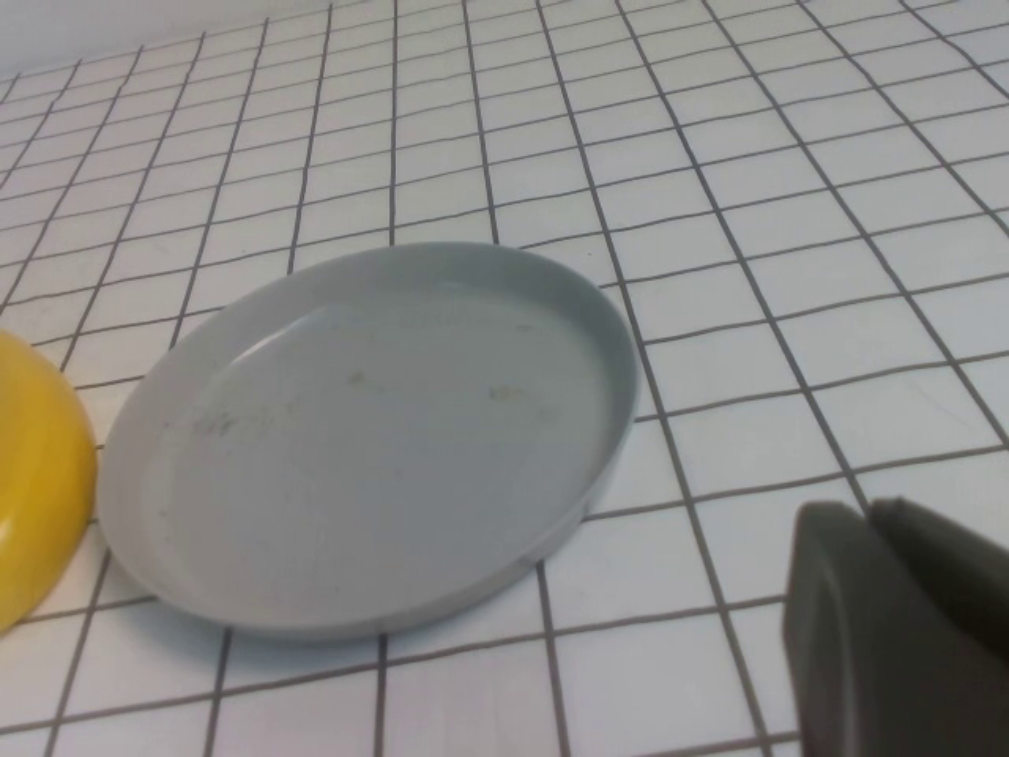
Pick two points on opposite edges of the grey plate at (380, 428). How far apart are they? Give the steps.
True span ≈ 18.6 cm
Edge pixels: (107, 545), (633, 344)
Apparent span = √((633 − 107)² + (545 − 344)²) = 563 px
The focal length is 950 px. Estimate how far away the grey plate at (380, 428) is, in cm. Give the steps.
Depth = focal length × true span / apparent span = 950 × 18.6 / 563 = 31.4 cm
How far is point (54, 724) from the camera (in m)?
0.28
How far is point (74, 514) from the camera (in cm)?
32.5
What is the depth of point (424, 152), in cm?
51.3
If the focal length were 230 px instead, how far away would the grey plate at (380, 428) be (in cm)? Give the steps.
Depth = focal length × true span / apparent span = 230 × 18.6 / 563 = 7.6 cm
